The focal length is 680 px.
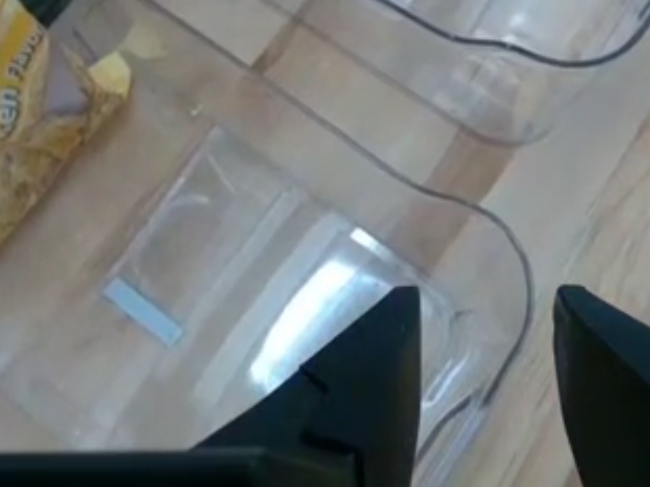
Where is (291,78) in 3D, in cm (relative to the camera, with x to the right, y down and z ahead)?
(-1.5, -8.2, 33.6)

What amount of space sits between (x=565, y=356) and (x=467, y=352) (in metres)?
0.208

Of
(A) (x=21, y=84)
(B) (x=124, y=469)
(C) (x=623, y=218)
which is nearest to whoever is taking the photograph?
(B) (x=124, y=469)

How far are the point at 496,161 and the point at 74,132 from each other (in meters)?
0.192

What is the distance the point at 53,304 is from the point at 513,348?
204 mm

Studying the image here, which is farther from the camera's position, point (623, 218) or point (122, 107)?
point (122, 107)

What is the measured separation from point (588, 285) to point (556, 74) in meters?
0.108

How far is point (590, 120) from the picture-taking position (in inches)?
12.48

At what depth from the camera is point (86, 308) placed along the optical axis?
1.041 feet

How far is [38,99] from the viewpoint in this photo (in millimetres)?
286

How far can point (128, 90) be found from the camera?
339 millimetres

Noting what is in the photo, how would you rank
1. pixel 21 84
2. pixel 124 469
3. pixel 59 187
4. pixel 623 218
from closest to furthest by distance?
pixel 124 469 → pixel 21 84 → pixel 623 218 → pixel 59 187

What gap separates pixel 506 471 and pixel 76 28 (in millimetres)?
292

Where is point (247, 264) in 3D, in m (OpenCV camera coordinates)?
(-0.033, 0.009, 0.316)

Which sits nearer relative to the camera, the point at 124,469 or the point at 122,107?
the point at 124,469

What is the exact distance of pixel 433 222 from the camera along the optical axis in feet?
1.026

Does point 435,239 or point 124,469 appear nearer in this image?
point 124,469

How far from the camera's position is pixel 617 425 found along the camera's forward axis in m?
0.077

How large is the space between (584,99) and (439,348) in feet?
0.468

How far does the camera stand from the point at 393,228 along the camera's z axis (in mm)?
314

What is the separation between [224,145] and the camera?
1.085 ft

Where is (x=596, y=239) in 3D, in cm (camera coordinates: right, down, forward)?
(12.8, -0.2, 30.3)

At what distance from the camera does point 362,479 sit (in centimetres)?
6.1
